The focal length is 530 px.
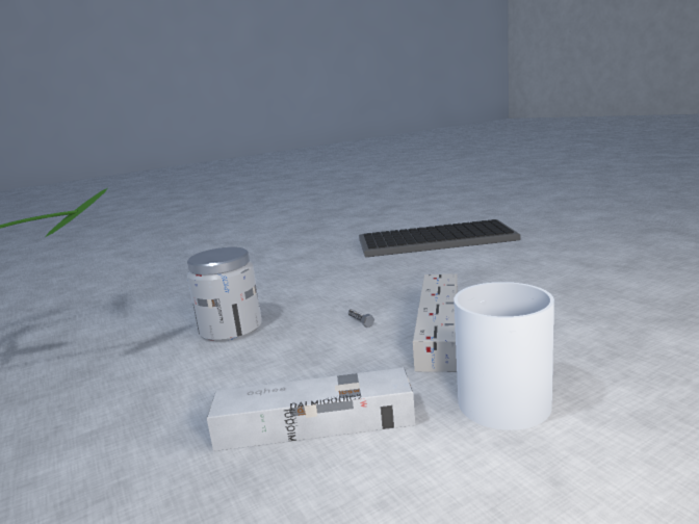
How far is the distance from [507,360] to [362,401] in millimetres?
131

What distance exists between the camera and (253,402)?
47.9cm

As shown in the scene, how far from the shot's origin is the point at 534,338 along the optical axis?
438mm

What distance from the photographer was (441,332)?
22.70 inches

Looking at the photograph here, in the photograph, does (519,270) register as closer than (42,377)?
No

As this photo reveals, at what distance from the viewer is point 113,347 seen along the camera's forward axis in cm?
71.3

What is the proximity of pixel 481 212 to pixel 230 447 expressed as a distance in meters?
0.938

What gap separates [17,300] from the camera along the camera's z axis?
0.951 m

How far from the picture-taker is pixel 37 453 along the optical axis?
1.631ft

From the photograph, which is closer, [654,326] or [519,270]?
[654,326]

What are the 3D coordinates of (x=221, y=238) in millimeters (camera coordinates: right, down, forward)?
(-307, -56, 1263)

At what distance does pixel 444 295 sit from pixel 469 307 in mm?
169

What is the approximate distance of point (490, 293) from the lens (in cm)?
51.2

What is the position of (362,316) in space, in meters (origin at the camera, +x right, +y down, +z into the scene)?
(0.018, 0.072, 0.697)

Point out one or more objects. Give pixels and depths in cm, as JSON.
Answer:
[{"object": "box", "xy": [436, 325], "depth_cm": 59.3}, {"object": "keyboard", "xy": [436, 237], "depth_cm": 102.5}, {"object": "mug", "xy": [505, 354], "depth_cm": 44.1}, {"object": "jar", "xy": [224, 293], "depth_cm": 67.4}]

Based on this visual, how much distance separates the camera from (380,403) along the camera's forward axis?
47.2 cm

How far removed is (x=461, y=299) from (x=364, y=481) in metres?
0.184
